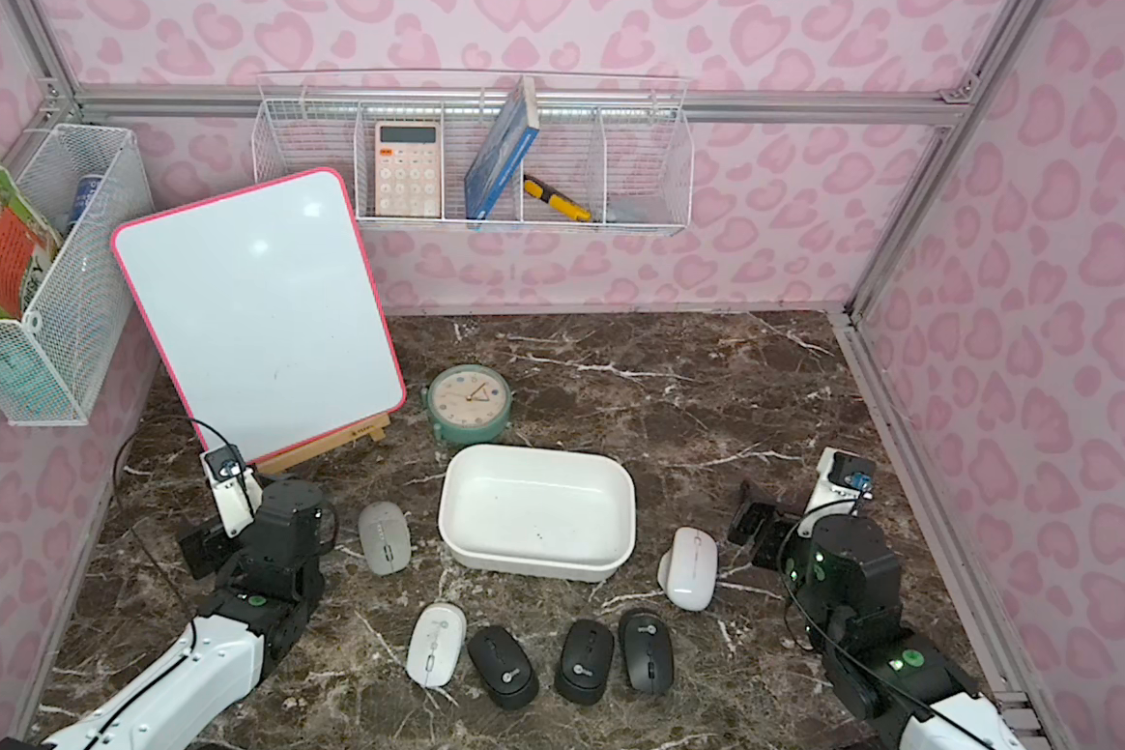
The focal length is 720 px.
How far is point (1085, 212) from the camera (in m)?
0.825
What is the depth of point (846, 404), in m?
1.102
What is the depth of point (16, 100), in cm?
89.1
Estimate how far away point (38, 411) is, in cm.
80.5
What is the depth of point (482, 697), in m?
0.836
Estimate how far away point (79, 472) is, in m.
1.024
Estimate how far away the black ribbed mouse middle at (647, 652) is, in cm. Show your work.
Real size ≈ 9.8 cm
Edges: (647, 609), (647, 695)
Apparent size = 695 - 609 = 86 px
Depth = focal length · real size / apparent size = 720 · 9.8 / 86 = 82.0 cm
